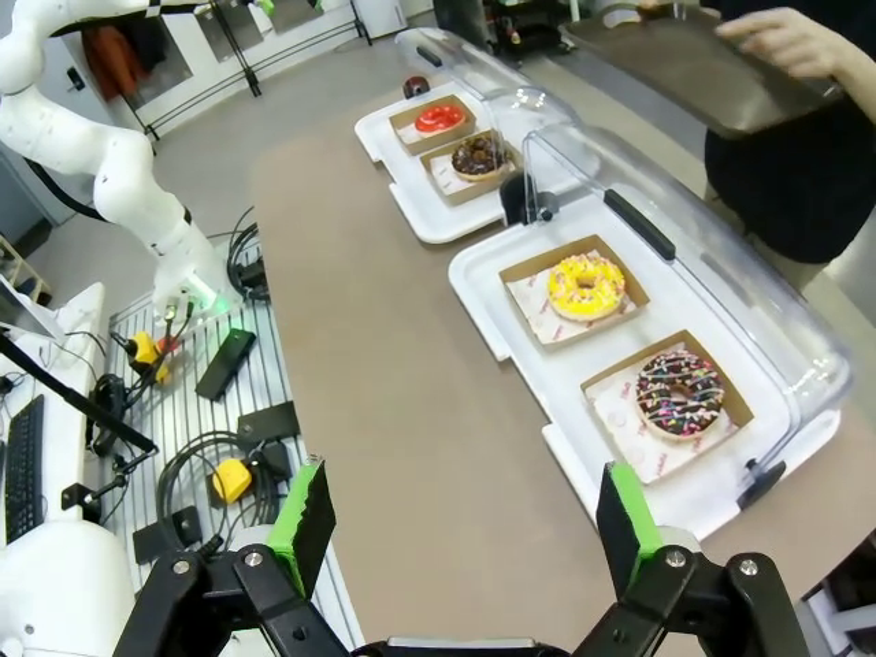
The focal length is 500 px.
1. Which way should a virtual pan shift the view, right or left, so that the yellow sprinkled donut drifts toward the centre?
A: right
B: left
A
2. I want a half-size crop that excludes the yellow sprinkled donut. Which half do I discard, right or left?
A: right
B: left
A
